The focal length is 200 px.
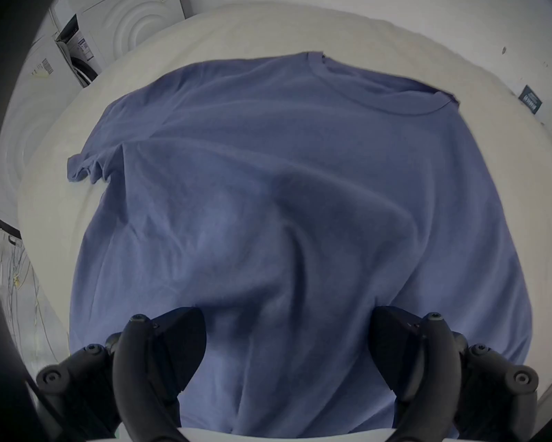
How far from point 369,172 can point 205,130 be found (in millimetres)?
146

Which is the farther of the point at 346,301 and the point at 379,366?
the point at 346,301

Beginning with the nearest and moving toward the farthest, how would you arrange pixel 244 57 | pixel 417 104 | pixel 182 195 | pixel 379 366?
pixel 379 366 < pixel 182 195 < pixel 417 104 < pixel 244 57

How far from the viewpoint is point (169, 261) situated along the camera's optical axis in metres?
0.120

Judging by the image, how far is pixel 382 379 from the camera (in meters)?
0.082

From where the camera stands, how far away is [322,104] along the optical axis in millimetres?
163

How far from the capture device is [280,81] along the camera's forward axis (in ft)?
0.594

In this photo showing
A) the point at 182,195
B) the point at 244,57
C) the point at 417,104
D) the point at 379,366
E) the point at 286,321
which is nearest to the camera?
the point at 379,366

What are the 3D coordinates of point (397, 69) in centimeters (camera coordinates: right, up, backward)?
(17.7, 22.6, -19.2)

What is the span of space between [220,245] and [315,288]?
2.53 inches

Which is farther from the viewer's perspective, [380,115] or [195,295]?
[380,115]

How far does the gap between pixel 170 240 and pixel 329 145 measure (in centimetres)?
13.9

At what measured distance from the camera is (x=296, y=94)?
171 millimetres

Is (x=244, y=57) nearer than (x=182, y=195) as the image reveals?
No

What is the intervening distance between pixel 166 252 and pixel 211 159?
0.079 meters

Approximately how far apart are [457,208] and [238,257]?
0.179 meters

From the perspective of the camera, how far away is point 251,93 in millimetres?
175

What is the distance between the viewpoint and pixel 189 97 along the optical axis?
0.599 ft

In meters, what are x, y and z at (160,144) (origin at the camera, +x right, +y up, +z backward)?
(-0.111, 0.072, -0.158)

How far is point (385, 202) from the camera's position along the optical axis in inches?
4.89

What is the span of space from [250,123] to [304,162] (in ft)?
0.210

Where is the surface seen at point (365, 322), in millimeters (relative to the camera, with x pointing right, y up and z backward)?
(52, -61, -98)

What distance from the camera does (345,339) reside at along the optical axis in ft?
0.315
